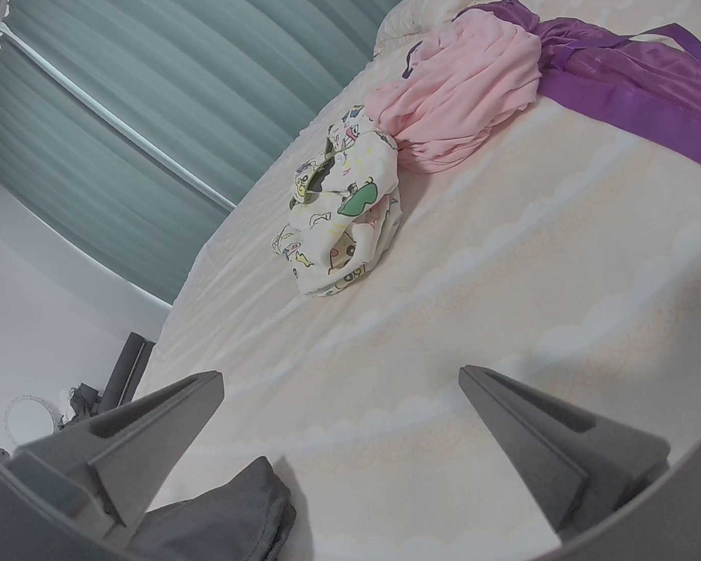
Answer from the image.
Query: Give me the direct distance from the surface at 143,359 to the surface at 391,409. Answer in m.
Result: I'd say 2.784 m.
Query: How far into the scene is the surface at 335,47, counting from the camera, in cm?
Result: I'd estimate 103.7 cm.
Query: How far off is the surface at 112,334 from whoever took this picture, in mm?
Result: 1934 mm, roughly.
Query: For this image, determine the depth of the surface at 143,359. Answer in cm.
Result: That's 202.2 cm.
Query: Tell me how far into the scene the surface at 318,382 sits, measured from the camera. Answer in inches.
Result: Approximately 8.6 in.
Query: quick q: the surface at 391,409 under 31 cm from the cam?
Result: Yes.
